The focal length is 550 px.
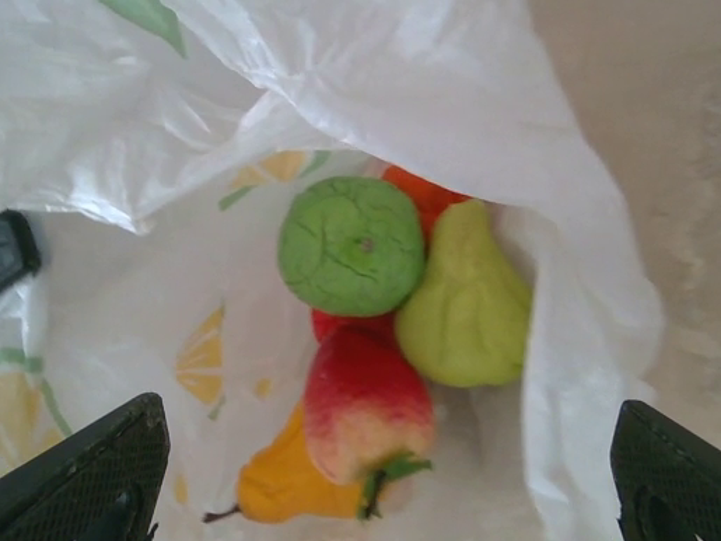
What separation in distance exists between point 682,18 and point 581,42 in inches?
2.07

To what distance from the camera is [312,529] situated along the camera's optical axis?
0.315 metres

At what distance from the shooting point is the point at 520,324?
0.780 ft

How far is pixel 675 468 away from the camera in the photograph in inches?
2.92

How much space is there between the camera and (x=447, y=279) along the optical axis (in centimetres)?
24.6

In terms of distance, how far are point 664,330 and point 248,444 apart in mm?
218

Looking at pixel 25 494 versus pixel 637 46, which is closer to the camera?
pixel 25 494

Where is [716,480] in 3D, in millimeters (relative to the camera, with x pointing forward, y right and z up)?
(67, 44, -26)

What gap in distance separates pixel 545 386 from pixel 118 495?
0.115 meters

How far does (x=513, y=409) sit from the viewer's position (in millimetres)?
281

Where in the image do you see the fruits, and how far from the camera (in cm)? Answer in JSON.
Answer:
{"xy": [389, 330], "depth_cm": 27.3}

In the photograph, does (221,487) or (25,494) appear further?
(221,487)

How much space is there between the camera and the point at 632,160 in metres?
0.261

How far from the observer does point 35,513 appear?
0.217ft

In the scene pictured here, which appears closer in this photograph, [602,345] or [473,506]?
[602,345]

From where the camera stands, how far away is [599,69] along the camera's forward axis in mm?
283

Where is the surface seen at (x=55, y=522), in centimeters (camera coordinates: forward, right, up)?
(6.9, -3.6, -3.0)

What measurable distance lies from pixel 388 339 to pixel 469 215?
0.239 feet
